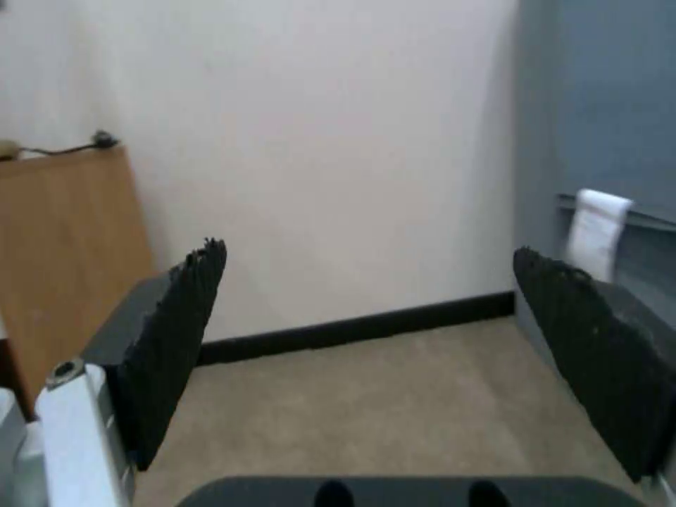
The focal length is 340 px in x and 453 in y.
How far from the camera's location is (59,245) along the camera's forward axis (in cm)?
51.3

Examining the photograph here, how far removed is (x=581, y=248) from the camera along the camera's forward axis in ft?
1.62

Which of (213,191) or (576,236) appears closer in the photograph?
(576,236)

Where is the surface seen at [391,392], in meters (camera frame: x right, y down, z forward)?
(0.107, 0.211, 0.700)

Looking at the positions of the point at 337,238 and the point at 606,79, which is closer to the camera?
the point at 606,79

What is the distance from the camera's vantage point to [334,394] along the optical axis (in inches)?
28.39

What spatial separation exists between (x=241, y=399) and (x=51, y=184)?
0.46m

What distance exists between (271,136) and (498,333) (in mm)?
628

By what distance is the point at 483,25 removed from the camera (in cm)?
71.4

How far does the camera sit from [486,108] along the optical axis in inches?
29.43

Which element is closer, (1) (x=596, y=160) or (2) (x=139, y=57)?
(1) (x=596, y=160)

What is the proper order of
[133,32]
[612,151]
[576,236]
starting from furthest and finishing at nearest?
[133,32] > [612,151] > [576,236]

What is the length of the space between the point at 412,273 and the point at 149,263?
0.60 meters

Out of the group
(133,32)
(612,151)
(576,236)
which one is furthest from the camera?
(133,32)

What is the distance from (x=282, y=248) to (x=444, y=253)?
388 millimetres

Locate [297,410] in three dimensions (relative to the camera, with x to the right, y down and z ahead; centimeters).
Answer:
(-8.5, 23.7, 69.9)

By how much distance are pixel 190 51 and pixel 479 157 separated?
2.159 feet

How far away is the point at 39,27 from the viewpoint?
0.72 metres

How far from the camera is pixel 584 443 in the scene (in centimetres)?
54.2

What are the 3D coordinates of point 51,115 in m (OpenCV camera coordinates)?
(-0.640, -0.234, 0.755)

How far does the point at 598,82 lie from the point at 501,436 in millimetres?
481

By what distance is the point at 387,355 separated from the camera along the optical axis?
79.9 centimetres

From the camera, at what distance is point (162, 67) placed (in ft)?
2.43
